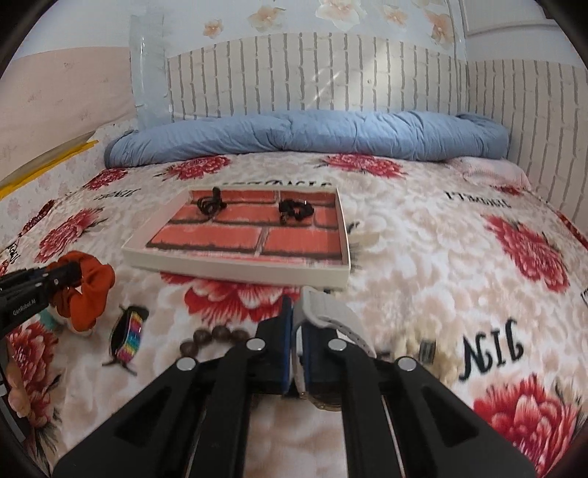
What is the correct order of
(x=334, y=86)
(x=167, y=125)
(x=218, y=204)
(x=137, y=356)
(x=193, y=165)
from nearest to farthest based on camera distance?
(x=137, y=356), (x=218, y=204), (x=193, y=165), (x=167, y=125), (x=334, y=86)

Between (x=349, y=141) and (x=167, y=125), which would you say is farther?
(x=167, y=125)

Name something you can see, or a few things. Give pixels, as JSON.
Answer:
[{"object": "watch", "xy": [330, 312]}]

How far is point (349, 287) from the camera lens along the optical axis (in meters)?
0.269

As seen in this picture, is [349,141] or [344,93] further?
[344,93]

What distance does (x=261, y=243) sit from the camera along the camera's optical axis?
34.0cm

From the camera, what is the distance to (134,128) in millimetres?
1045

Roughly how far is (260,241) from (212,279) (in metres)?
0.099

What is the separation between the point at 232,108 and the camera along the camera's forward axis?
1113 mm

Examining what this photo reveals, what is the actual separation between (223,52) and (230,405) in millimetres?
1460

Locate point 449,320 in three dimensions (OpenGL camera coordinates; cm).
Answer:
(17.5, -9.0, -20.2)

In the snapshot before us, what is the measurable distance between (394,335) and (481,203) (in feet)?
1.746

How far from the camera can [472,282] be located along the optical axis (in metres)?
0.243

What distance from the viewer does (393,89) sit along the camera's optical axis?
0.967m

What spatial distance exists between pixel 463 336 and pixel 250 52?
1.426 metres

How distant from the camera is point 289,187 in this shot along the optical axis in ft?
1.477

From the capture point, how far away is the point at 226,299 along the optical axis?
252 mm

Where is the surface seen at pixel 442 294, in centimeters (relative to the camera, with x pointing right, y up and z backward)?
(18.5, -6.7, -23.5)
